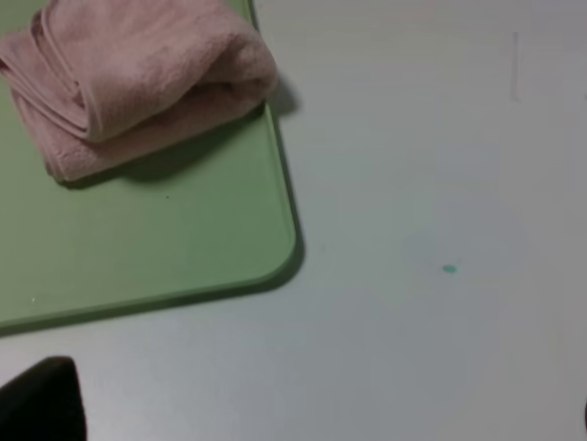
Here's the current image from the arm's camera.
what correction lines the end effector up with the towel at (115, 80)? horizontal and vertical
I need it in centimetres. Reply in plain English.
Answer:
Needs 12.8 centimeters to the left and 1.7 centimeters up to point at the towel.
